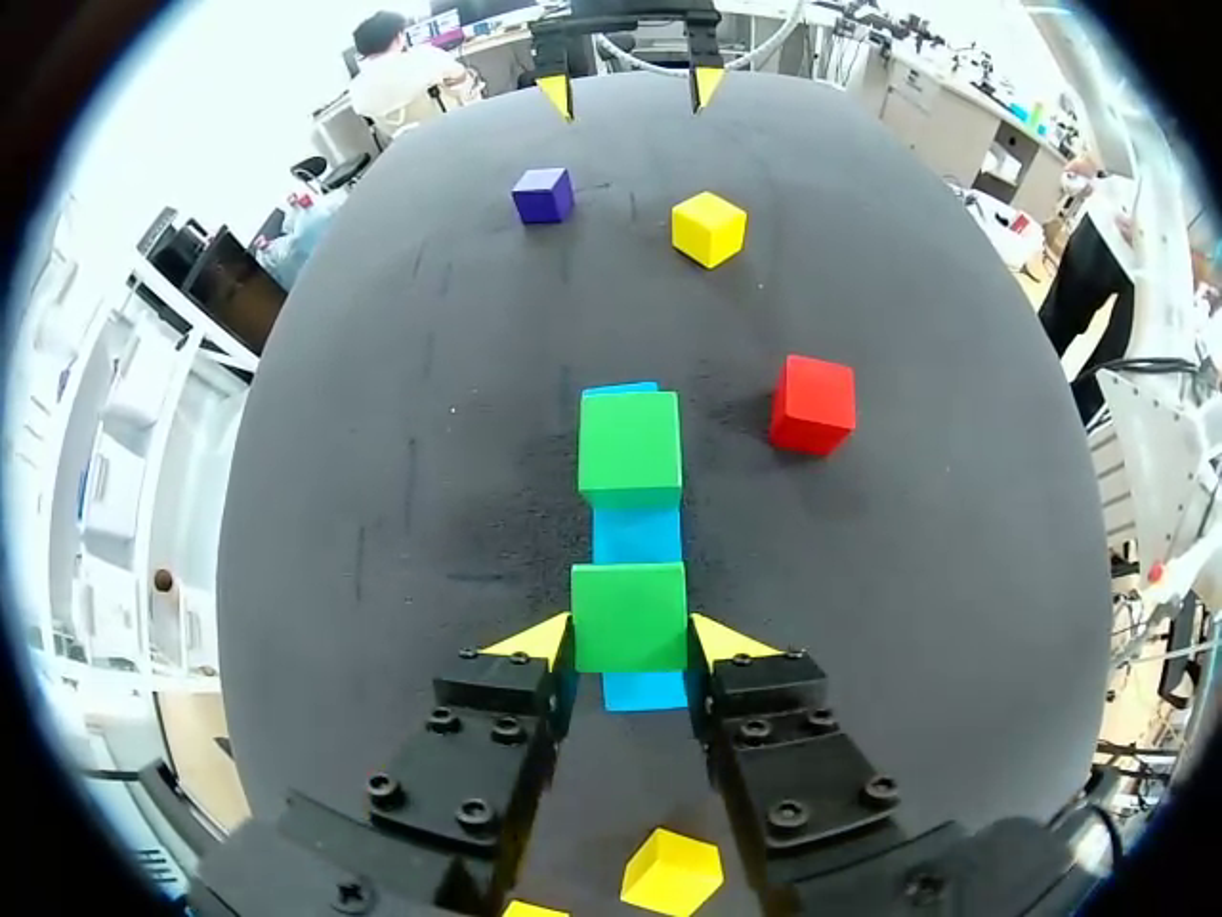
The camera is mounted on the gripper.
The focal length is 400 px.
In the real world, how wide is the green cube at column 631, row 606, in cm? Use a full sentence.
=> Measured across, the green cube at column 631, row 606 comes to 2.9 centimetres.
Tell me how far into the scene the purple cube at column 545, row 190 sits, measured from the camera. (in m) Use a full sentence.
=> From where the picture was taken, the purple cube at column 545, row 190 is about 0.210 metres away.
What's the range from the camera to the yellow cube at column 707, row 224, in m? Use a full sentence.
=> The yellow cube at column 707, row 224 sits 0.184 metres from the camera.
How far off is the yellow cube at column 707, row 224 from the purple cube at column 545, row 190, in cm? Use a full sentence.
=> The segment joining the purple cube at column 545, row 190 and the yellow cube at column 707, row 224 has a length of 11.1 centimetres.
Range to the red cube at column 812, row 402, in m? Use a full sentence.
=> The distance from the camera to the red cube at column 812, row 402 is 0.147 metres.
